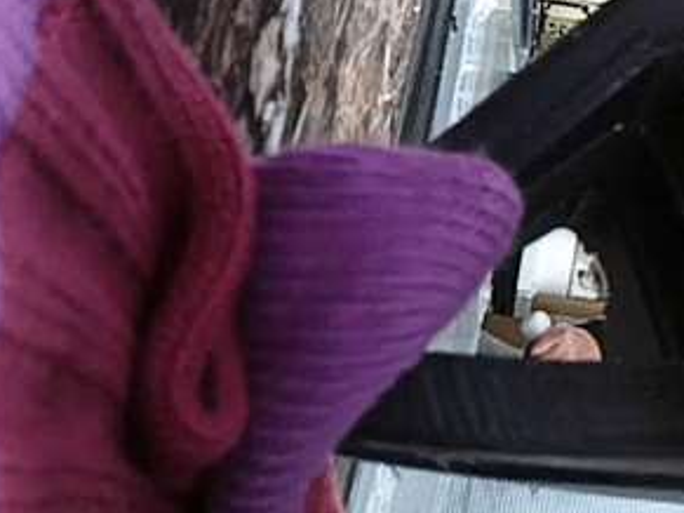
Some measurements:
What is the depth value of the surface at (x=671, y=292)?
113 mm
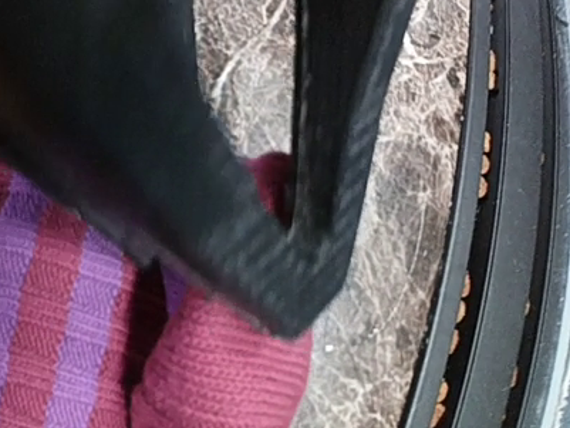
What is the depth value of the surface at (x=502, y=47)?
172 mm
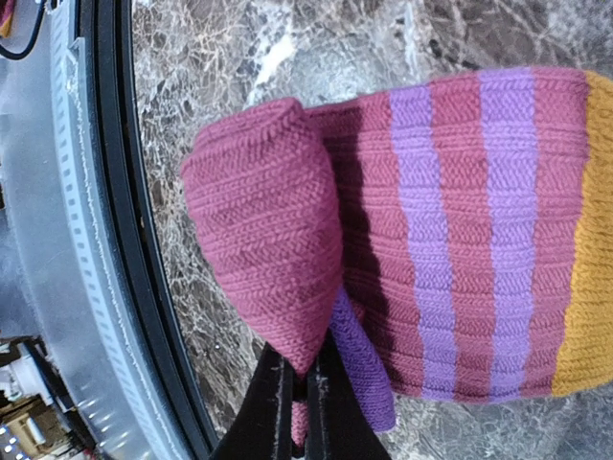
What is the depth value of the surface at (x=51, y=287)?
309 mm
